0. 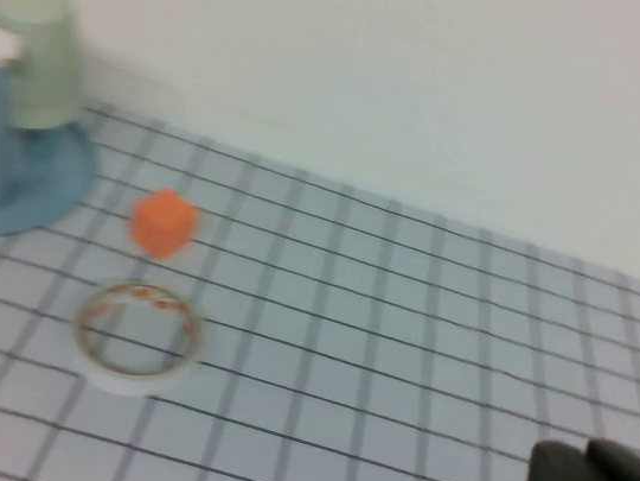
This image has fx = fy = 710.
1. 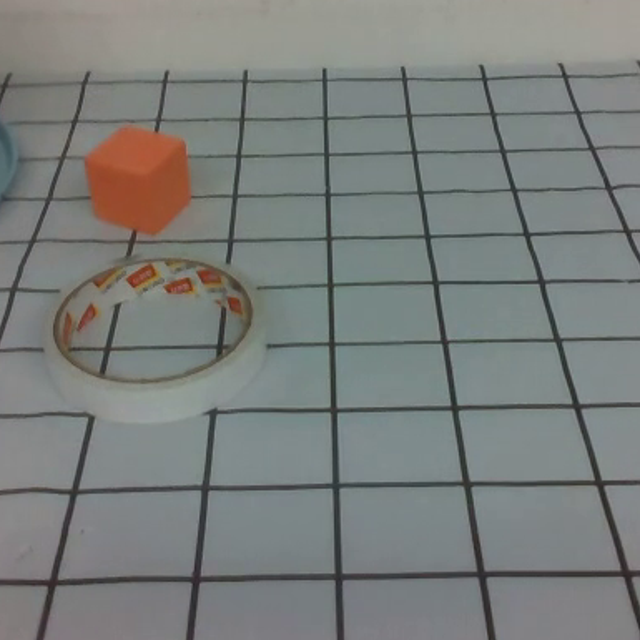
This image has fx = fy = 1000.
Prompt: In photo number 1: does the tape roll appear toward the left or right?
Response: left

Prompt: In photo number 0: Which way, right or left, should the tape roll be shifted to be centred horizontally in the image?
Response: right

